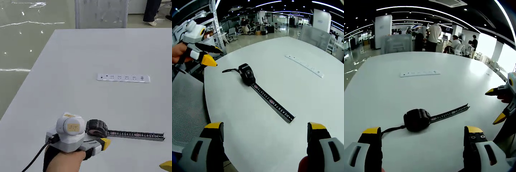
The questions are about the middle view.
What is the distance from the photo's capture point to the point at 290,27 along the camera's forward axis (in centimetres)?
433.0

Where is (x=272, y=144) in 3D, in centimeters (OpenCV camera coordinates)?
(4.1, 17.8, 17.6)

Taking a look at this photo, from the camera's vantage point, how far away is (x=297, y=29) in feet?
13.345

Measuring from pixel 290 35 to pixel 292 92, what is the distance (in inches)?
181.68

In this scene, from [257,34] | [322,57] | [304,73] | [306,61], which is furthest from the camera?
[257,34]

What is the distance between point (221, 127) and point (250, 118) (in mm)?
166

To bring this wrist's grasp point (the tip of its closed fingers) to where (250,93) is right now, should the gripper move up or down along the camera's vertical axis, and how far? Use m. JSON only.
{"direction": "up", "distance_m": 0.033}

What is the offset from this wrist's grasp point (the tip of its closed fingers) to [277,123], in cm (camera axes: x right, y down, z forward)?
(5.1, 5.7, 9.6)

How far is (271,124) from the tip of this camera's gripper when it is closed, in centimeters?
11.9

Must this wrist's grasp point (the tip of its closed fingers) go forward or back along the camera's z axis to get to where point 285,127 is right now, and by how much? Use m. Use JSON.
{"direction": "forward", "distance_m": 0.081}

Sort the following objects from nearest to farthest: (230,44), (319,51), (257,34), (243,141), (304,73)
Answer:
1. (243,141)
2. (304,73)
3. (319,51)
4. (230,44)
5. (257,34)

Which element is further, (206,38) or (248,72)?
(206,38)

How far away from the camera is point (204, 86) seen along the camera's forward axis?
422 mm

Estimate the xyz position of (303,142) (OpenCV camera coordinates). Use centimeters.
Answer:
(14.1, 18.0, 15.7)

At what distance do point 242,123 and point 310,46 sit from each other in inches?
37.19

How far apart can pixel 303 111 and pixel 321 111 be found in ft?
0.293

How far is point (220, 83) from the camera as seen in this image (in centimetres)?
38.9

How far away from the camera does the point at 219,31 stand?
0.773 metres

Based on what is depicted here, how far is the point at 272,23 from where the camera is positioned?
4029mm

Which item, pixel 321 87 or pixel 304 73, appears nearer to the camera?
pixel 321 87

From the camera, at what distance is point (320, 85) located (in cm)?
28.4

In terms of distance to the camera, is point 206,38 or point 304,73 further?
point 206,38

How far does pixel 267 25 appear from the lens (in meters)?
3.719

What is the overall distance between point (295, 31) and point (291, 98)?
5.764 metres

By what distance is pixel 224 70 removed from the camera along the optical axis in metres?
0.469

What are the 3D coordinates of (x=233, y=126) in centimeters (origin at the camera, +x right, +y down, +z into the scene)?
(-9.0, 14.2, 23.1)

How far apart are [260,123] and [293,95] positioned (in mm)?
168
